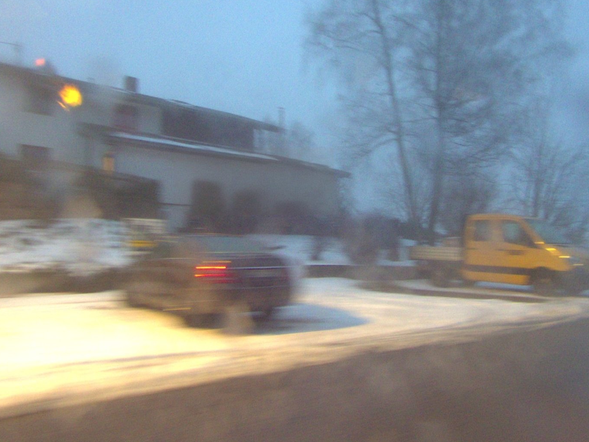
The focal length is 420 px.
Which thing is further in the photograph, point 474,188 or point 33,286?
point 474,188

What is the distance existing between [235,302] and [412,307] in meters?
3.95

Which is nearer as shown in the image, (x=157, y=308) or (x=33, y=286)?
(x=157, y=308)

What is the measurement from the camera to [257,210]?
1935 centimetres

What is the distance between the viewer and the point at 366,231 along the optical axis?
14.6 meters

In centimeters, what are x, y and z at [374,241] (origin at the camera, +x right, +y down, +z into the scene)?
(274, 69, 1466)

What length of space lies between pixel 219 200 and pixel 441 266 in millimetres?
9411

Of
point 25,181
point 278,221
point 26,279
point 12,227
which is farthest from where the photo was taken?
point 278,221

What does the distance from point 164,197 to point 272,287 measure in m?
16.1

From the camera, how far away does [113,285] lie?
10.8m

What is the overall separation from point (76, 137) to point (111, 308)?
1833 centimetres

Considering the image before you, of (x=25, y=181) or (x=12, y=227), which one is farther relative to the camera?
(x=25, y=181)

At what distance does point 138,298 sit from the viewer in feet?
31.0

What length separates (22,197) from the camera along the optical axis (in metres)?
12.8

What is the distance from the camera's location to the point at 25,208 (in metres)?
12.8

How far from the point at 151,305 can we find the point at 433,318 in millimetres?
5542

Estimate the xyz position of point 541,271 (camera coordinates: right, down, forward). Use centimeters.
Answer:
(668, 132, 1169)

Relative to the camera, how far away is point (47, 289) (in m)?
9.93

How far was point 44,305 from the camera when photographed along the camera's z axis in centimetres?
850

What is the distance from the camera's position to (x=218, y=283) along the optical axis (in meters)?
5.98

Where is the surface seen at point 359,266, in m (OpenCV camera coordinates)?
(2.34, 1.58, 15.22)

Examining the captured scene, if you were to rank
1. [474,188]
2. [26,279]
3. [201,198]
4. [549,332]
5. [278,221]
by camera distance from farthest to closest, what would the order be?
[278,221] > [201,198] > [474,188] > [26,279] > [549,332]

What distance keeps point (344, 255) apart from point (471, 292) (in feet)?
15.2
